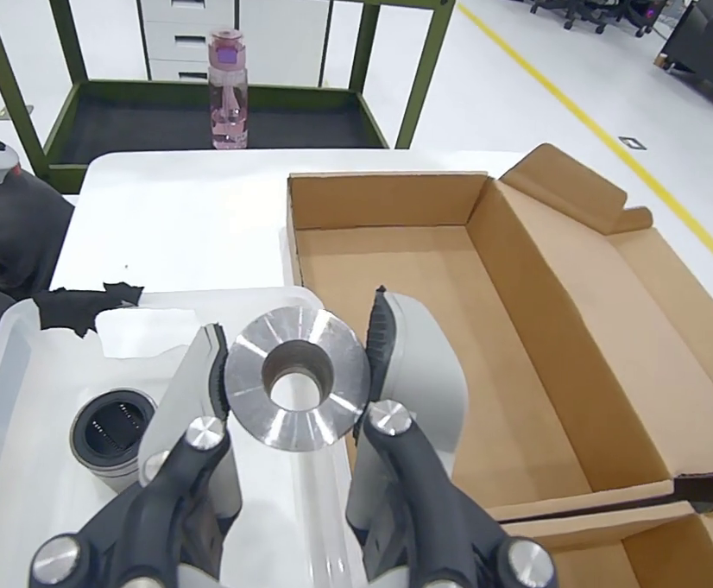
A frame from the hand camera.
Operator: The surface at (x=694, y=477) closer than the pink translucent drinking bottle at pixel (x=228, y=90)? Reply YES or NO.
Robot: YES
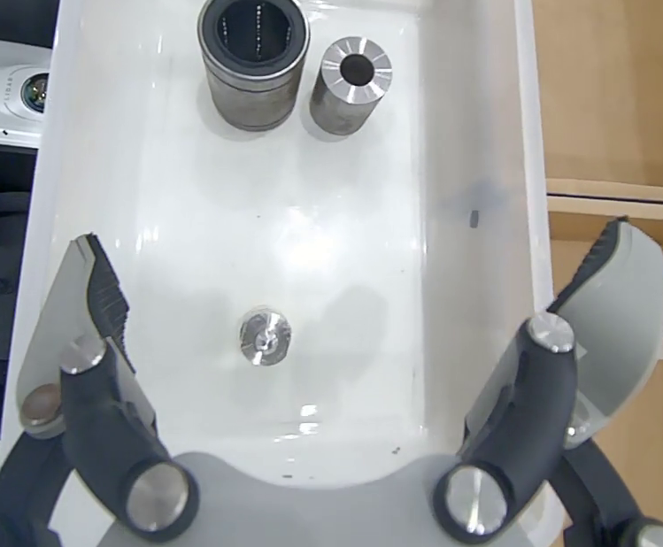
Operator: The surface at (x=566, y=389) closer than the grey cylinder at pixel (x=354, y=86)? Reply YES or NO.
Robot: YES
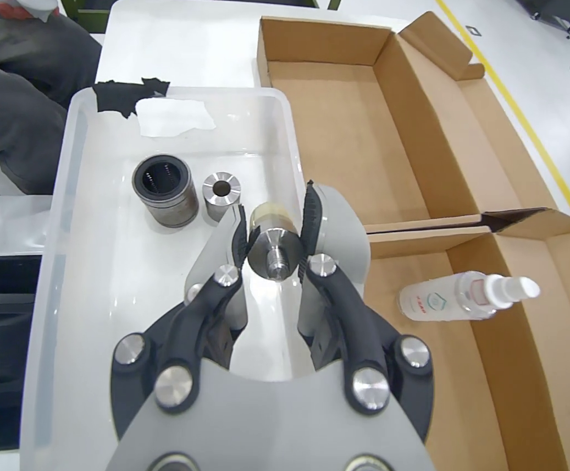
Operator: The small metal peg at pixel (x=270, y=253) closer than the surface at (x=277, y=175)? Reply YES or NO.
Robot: YES
